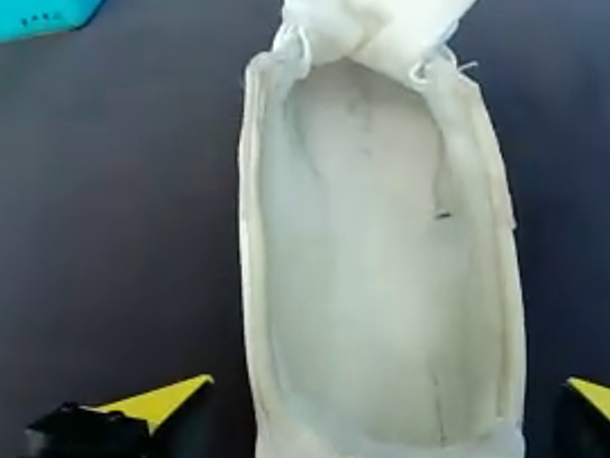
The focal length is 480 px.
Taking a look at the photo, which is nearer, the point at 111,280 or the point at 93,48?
the point at 111,280

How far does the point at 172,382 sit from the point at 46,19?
34.3cm

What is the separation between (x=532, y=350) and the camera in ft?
0.624

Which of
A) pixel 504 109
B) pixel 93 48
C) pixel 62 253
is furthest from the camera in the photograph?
pixel 93 48

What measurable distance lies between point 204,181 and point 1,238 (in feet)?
0.447

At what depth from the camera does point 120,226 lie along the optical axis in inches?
9.70

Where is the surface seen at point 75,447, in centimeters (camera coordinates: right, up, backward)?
(-4.2, -3.8, -7.1)

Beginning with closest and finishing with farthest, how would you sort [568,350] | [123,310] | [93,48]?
[568,350]
[123,310]
[93,48]

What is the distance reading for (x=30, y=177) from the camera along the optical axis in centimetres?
27.3

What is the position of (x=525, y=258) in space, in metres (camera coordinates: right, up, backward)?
(0.107, -0.015, -0.215)

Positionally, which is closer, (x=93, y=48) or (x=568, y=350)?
(x=568, y=350)

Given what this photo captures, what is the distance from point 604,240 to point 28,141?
36.7cm

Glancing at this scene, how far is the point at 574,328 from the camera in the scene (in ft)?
0.632

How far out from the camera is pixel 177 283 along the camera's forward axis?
0.740ft

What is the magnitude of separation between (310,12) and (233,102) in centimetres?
14.4

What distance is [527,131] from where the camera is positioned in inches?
10.19

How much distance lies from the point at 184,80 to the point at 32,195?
4.96 inches

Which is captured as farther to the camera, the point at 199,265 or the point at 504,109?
the point at 504,109

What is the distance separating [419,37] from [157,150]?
7.02 inches

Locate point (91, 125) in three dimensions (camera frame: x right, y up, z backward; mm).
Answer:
(-145, 66, -292)

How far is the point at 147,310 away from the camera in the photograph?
219 mm

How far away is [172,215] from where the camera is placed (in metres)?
0.247

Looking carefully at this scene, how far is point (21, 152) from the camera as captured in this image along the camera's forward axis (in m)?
0.286
